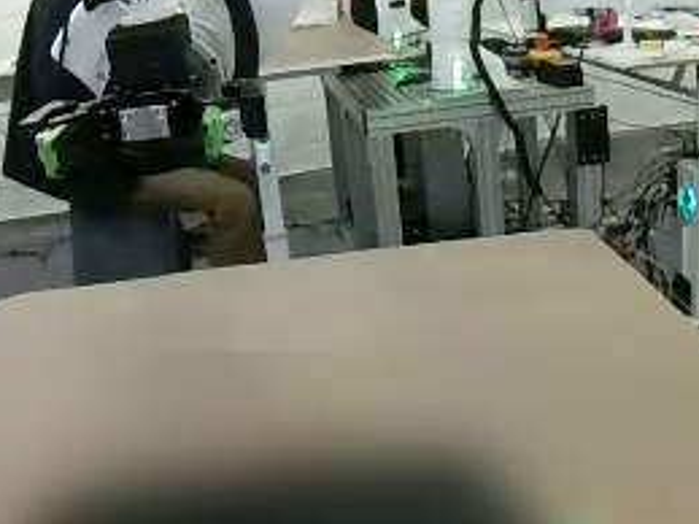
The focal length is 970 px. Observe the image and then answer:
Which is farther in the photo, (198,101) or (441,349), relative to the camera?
(441,349)

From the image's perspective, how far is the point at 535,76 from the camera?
2.59 m

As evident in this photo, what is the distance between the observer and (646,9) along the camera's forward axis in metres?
2.48

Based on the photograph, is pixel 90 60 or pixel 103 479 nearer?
pixel 103 479

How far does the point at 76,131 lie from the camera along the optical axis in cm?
56.4

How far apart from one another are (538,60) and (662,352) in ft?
6.62

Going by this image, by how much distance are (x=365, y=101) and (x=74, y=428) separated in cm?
194.3

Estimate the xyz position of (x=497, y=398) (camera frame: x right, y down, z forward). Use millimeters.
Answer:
(99, 89, 635)

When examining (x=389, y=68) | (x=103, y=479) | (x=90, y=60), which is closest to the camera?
(x=103, y=479)

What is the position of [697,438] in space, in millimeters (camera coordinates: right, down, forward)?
(215, 105, 565)

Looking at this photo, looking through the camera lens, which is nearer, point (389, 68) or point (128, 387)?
point (128, 387)

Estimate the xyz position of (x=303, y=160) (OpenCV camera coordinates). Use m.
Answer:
(-0.177, -0.401, 3.818)

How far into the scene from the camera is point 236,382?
0.69m

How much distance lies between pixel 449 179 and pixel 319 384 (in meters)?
2.16

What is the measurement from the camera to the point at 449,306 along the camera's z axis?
791 millimetres

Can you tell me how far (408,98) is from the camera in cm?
245.5

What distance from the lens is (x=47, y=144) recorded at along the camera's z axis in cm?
54.0

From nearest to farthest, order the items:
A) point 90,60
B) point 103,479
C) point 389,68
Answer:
1. point 103,479
2. point 90,60
3. point 389,68

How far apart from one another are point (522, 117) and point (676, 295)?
0.78 meters

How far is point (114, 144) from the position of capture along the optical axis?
23.48 inches

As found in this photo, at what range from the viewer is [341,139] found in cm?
321.3

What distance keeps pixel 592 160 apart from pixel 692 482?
2.08 m

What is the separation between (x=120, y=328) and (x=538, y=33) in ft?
7.97
